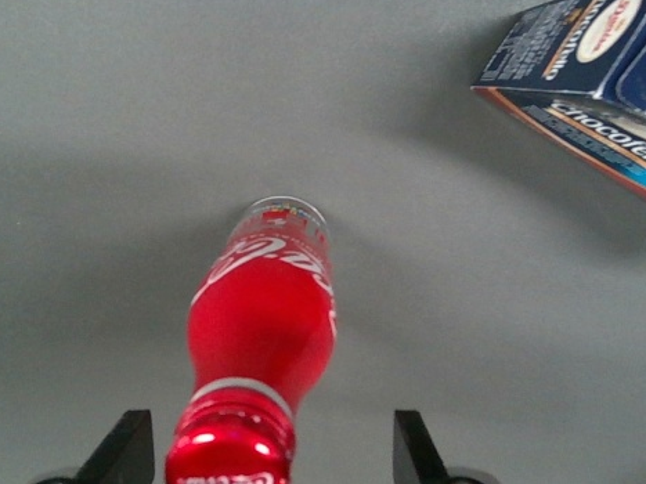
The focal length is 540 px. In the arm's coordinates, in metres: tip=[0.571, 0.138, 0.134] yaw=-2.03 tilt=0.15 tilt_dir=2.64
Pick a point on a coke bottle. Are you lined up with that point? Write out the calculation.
Coke bottle: pixel (263, 311)
Going straight down, the gripper lands at: (266, 429)
Error right in the picture ≈ -0.001 m
Error up in the picture ≈ 0.030 m
Picture right, in the arm's axes = (cos(yaw), sin(yaw)) = (cos(-2.03), sin(-2.03)) = (-0.443, -0.896)
Picture up, in the arm's axes = (-sin(yaw), cos(yaw)) = (0.896, -0.443)
Move = error right · picture right + error up · picture up = -0.001 · (-0.443, -0.896) + 0.030 · (0.896, -0.443) = (0.027, -0.012) m
Goal = tip + move = (0.571, 0.138) + (0.027, -0.012) = (0.598, 0.126) m
Length of the move = √(0.027² + (-0.012)²) = 0.030 m
Lined up (within 0.02 m)? 0.030 ≥ 0.02, so no
